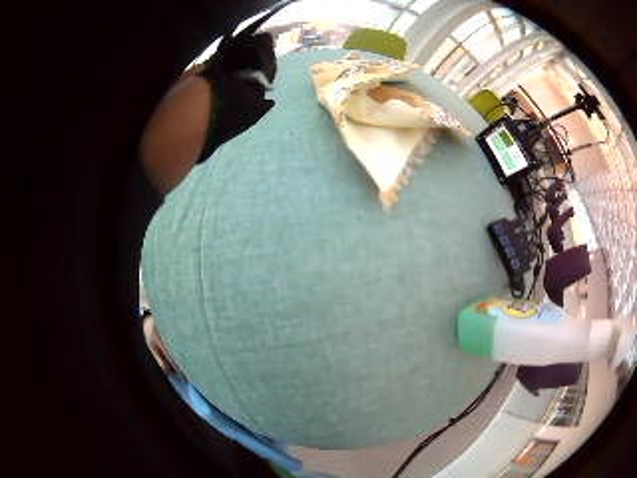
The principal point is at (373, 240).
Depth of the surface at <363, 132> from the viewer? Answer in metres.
0.160

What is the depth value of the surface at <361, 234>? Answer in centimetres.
14.0

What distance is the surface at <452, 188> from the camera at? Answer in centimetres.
19.8

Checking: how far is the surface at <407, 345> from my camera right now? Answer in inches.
5.2

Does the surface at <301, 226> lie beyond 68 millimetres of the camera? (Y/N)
Y

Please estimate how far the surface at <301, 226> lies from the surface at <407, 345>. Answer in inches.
5.6

